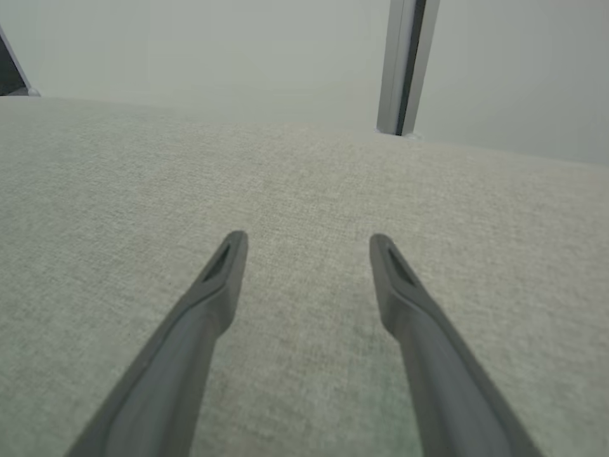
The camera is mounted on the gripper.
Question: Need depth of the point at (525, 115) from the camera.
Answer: The point at (525, 115) sits about 43.7 cm away.

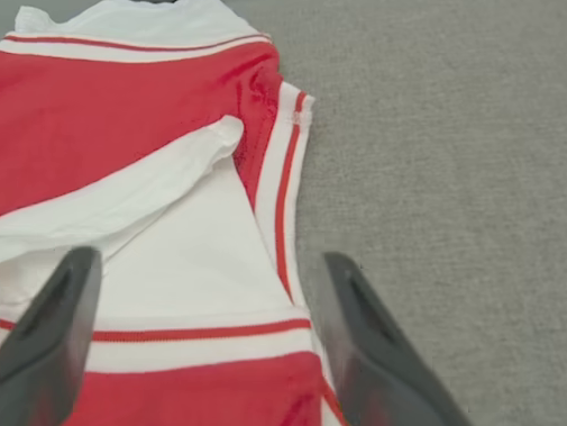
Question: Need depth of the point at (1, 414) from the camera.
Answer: The point at (1, 414) sits about 6.4 cm away.

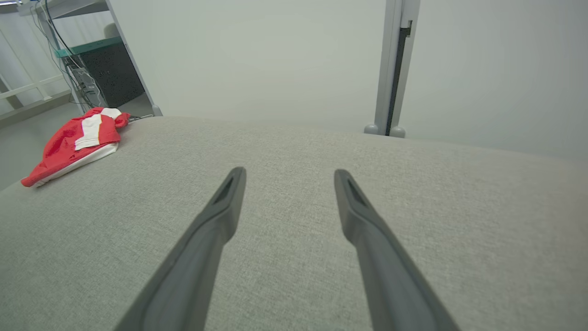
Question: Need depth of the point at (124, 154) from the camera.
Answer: The point at (124, 154) sits about 39.9 cm away.

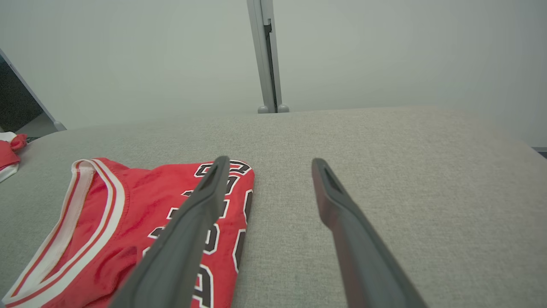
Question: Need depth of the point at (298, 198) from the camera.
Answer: The point at (298, 198) sits about 23.7 cm away.

